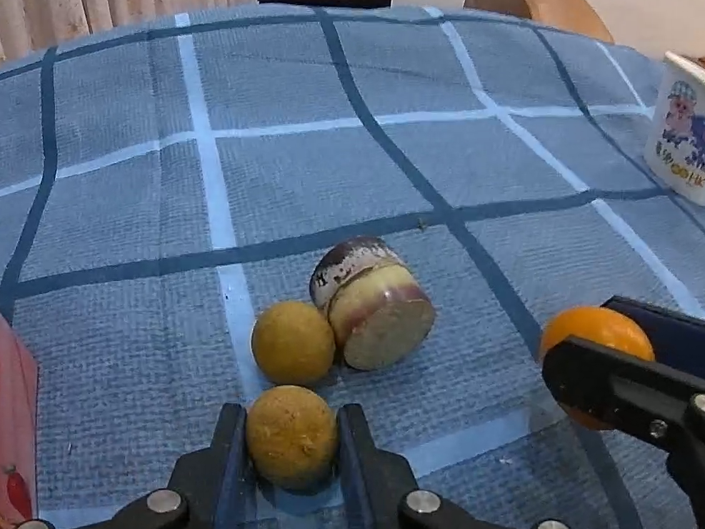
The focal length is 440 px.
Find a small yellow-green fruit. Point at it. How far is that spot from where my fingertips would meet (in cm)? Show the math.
Where the fingertips would meet: pixel (286, 419), depth ≈ 13.1 cm
Small yellow-green fruit: pixel (292, 432), depth ≈ 10.8 cm
Forward = object depth - fingertip depth = 10.8 - 13.1 = -2.3 cm
Right of the fingertips ≈ 0.2 cm
Down from the fingertips ≈ -0.3 cm
Distance = √(forward² + right² + down²) = √((-2.3)² + 0.2² + (-0.3)²) = 2.3 cm
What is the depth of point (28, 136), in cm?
24.9
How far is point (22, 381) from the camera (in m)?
0.131
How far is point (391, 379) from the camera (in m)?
0.144
